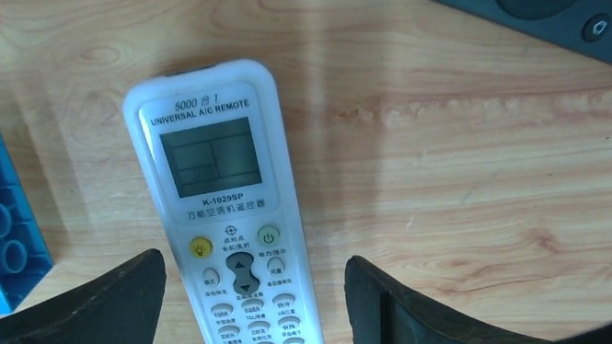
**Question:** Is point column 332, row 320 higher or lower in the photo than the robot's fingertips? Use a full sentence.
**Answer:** In the photo, point column 332, row 320 appears lower than the robot's fingertips.

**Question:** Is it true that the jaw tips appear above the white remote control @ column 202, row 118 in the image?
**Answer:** No.

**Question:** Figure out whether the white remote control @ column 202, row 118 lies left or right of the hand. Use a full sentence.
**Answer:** Aligning the TCP with the white remote control requires a shift to the left.

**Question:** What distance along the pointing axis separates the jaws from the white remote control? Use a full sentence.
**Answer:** Along the tool axis, the white remote control sits beyond the tool tip by 0.8 inches.

